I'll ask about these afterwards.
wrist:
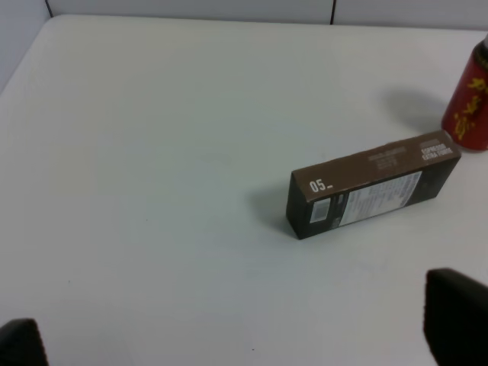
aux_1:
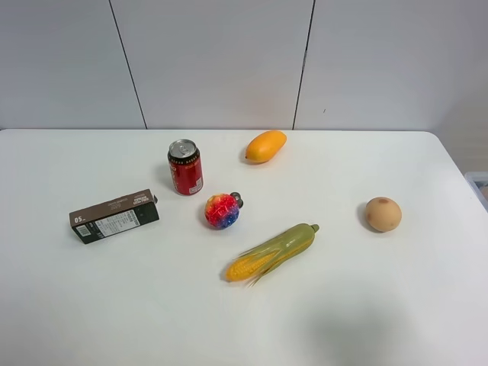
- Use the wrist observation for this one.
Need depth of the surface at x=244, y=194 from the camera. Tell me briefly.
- I'd say 46.1 centimetres.
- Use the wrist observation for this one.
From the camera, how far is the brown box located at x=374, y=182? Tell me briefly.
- I'd estimate 38.7 centimetres.
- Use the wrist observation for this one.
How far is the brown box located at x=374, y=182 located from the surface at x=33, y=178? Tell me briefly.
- approx 33.4 centimetres
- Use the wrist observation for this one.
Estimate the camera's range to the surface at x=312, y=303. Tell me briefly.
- The surface at x=312, y=303 sits about 38.7 centimetres away.
